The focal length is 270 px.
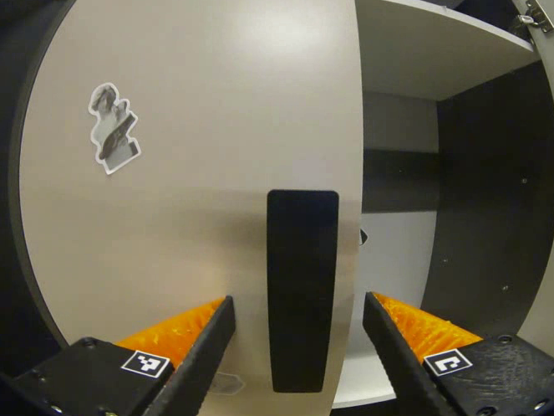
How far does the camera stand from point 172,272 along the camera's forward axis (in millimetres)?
140

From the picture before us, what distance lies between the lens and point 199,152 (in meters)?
0.13

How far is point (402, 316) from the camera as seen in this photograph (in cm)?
11.1

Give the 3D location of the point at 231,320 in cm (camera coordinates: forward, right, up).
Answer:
(14.0, -2.7, -7.3)

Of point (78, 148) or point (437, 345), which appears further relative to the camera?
point (78, 148)

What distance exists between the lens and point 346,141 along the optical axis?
0.13 metres

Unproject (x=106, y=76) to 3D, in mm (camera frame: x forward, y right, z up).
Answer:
(122, -110, 88)

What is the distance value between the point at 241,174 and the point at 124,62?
0.367 feet

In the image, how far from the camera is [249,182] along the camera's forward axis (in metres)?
0.13

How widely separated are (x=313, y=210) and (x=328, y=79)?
85mm

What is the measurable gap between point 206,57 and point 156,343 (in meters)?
0.16

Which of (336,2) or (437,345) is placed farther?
(336,2)

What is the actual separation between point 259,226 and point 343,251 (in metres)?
0.05

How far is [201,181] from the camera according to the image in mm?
133

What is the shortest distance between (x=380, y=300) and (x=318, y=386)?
68 millimetres

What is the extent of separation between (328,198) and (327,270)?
1.33 inches

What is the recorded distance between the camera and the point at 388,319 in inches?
4.38

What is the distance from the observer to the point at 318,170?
134mm

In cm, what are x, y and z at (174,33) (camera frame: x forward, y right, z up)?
(12.1, -6.7, 11.6)

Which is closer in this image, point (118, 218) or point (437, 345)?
point (437, 345)

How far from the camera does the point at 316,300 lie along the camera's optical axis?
4.26 inches
